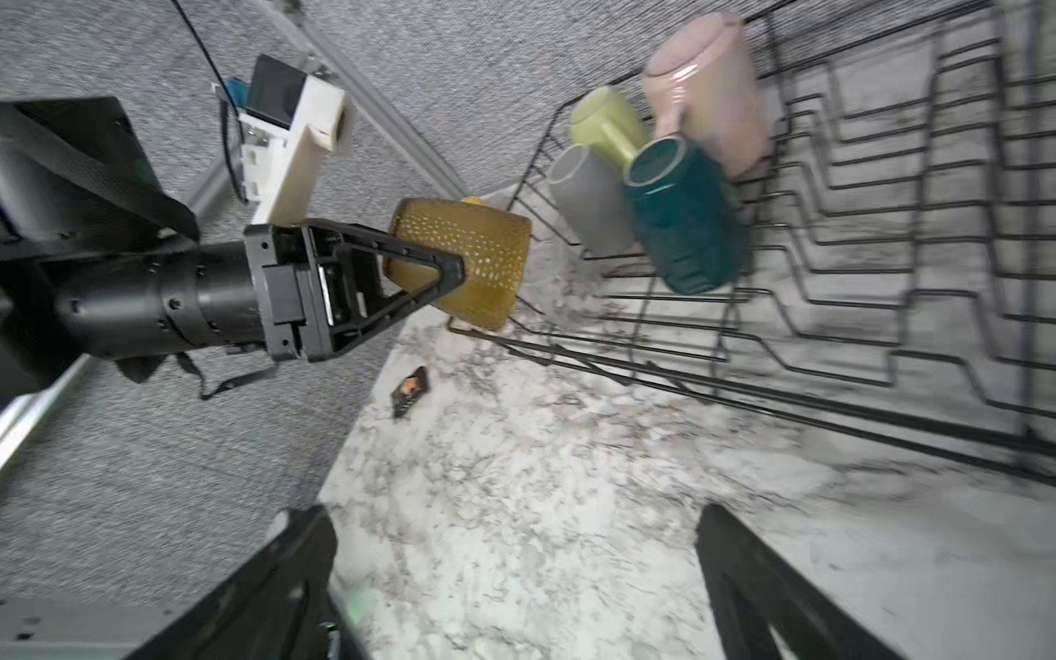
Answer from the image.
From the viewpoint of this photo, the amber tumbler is 21.9 cm away.
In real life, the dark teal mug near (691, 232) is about 12.1 cm long.
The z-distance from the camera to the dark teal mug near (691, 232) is 27.2 cm.
